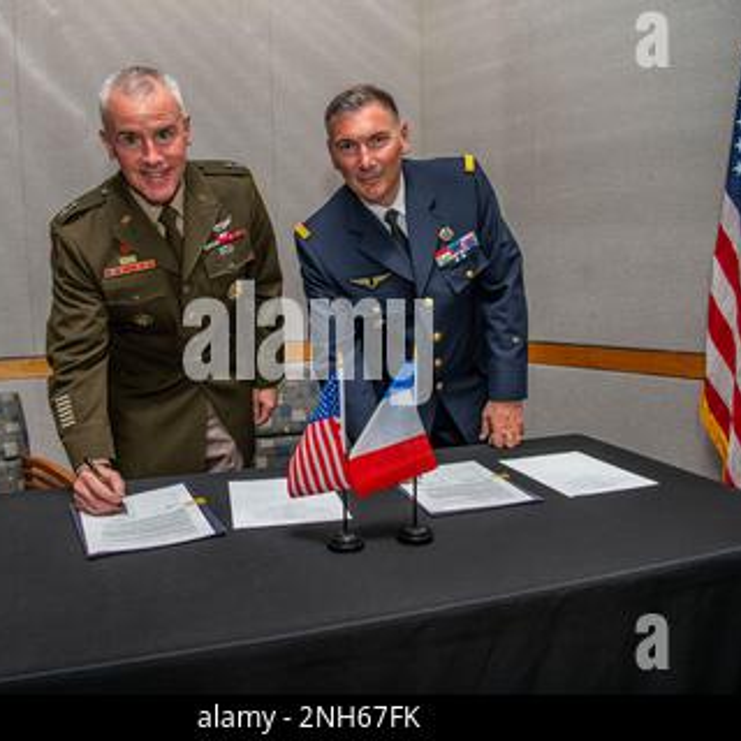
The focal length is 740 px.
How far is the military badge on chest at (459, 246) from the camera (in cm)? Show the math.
Endpoints: (436, 264), (477, 238)
Actual size ≈ 14.7 cm
Apparent size = √((477 - 436)² + (264 - 238)²) = 49 px
Depth = focal length × actual size / apparent size = 740 × 14.7 / 49 = 222.0 cm
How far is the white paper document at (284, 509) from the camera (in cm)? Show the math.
Endpoints: (229, 505), (340, 497)
Actual size ≈ 24.0 cm
Apparent size = √((340 - 229)² + (505 - 497)²) = 111 px
Depth = focal length × actual size / apparent size = 740 × 24.0 / 111 = 160.0 cm
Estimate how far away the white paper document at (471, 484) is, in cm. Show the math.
Endpoints: (425, 511), (537, 496)
Actual size ≈ 25.6 cm
Apparent size = √((537 - 425)² + (511 - 496)²) = 113 px
Depth = focal length × actual size / apparent size = 740 × 25.6 / 113 = 167.6 cm
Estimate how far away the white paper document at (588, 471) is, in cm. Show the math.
Endpoints: (500, 461), (656, 484)
Actual size ≈ 38.0 cm
Apparent size = √((656 - 500)² + (484 - 461)²) = 158 px
Depth = focal length × actual size / apparent size = 740 × 38.0 / 158 = 178.0 cm
